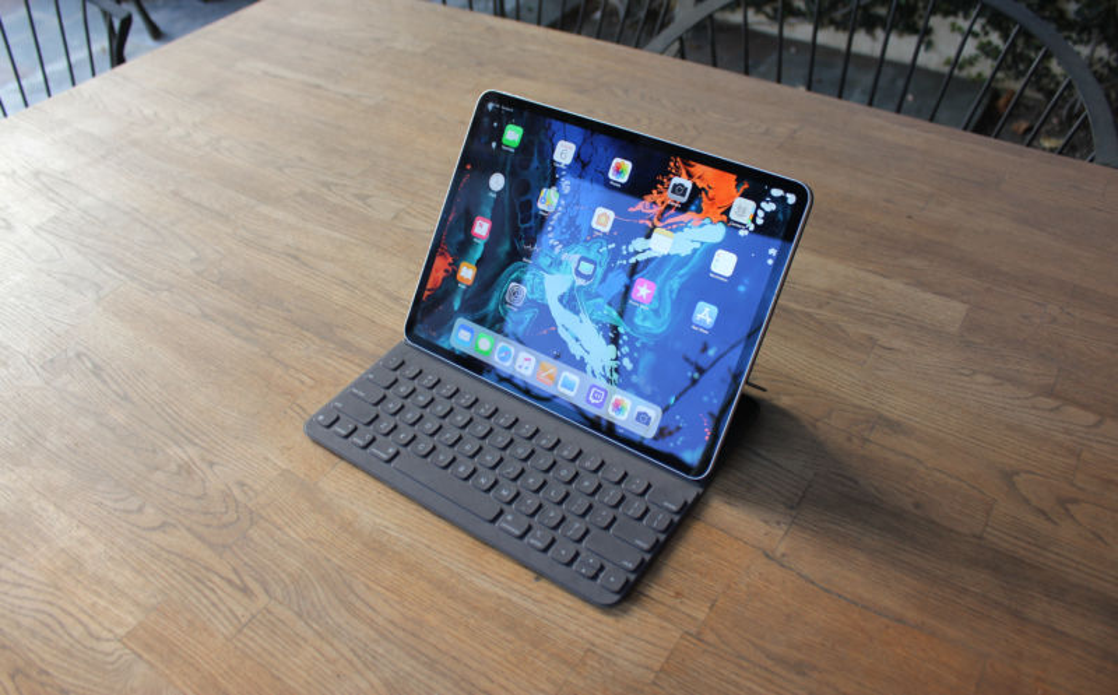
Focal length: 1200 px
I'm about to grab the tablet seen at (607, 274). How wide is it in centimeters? about 25.9 centimeters
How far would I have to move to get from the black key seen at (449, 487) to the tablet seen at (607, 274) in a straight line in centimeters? about 19.8 centimeters
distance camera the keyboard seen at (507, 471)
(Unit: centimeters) about 89.0 centimeters
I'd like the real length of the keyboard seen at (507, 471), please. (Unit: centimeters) about 26.5 centimeters
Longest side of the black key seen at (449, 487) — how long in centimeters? about 8.5 centimeters
